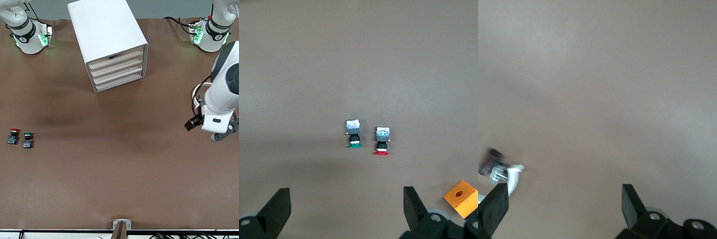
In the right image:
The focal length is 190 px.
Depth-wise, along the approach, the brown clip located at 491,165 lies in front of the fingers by 28.1 cm.
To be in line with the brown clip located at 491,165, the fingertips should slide 19.1 cm left.
